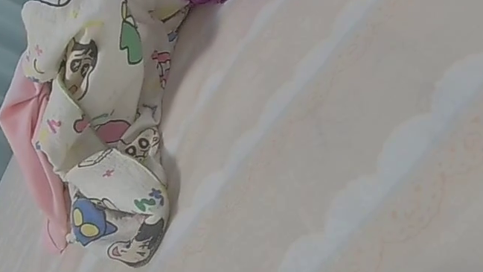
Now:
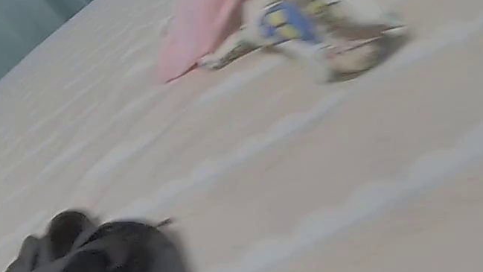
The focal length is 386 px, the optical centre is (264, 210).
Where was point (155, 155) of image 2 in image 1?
out of view
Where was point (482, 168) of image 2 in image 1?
out of view
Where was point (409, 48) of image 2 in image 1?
[179, 218]
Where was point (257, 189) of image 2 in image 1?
out of view
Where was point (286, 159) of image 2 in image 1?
out of view
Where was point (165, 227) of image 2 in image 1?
out of view
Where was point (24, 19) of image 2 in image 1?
out of view
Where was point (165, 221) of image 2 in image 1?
out of view
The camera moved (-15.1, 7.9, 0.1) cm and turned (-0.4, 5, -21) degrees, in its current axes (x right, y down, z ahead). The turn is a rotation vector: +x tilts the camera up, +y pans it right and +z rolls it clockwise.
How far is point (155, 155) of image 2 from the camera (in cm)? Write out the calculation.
Match in image 1: out of view, so can't triangulate
Depth by eye ≈ 28.0 cm
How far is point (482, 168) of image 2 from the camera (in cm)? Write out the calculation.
Match in image 1: out of view, so can't triangulate
Depth by eye ≈ 14.9 cm
